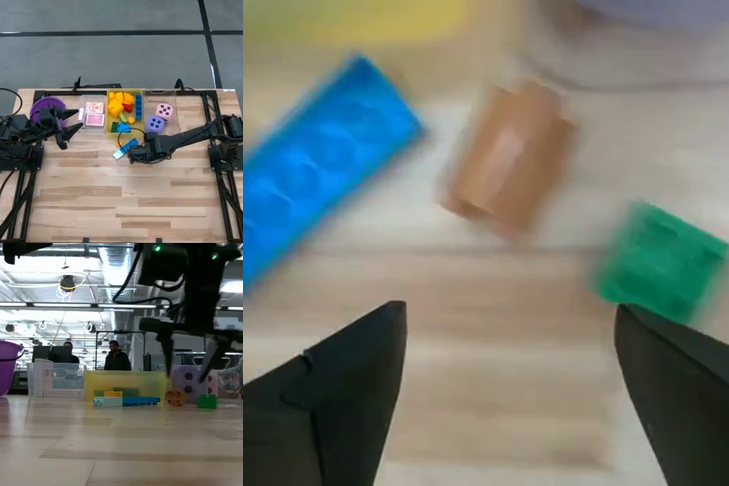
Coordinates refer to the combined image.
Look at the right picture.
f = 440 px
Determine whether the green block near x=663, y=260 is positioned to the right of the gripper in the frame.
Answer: Yep.
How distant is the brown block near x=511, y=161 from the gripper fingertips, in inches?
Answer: 1.9
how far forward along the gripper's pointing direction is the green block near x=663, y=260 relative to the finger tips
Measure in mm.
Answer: 20
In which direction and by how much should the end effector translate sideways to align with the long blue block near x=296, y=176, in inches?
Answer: left by 2.8
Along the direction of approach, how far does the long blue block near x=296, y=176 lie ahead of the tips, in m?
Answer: 0.054
